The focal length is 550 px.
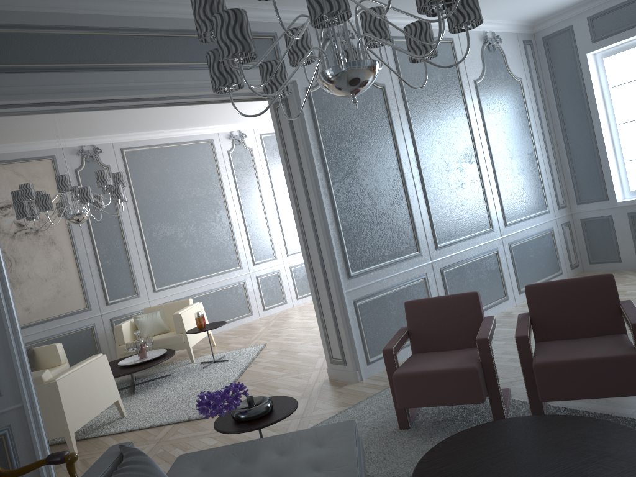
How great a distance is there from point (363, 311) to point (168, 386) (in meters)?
2.13

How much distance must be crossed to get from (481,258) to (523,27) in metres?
2.64

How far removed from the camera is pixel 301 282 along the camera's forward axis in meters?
8.22

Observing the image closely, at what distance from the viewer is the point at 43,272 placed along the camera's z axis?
6160 mm

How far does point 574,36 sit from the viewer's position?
5663 mm

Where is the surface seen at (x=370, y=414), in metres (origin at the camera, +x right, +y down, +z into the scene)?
(0.32, 1.12, 3.33)

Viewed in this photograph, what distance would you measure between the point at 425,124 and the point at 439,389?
8.65 feet

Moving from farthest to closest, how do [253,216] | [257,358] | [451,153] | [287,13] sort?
[253,216] → [257,358] → [451,153] → [287,13]

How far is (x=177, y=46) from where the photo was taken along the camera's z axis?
3.45m

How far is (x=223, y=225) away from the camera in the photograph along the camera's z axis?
7.56 metres

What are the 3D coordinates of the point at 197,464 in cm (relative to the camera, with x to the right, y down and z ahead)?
(-50, 97, 227)

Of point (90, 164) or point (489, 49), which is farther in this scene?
point (90, 164)

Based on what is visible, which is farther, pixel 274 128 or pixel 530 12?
pixel 530 12

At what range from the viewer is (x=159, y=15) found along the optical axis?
11.1ft

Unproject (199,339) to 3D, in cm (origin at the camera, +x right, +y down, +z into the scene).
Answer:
(-132, 123, 612)

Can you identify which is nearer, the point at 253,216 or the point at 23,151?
the point at 23,151

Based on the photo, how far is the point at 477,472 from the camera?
1971 mm

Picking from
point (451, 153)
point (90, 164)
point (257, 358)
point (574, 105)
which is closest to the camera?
point (451, 153)

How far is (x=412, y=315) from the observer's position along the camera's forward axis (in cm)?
331

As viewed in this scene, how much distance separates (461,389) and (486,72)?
3645mm

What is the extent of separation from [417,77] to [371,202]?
1281mm

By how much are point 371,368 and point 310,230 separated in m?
1.12

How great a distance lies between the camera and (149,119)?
20.8 feet
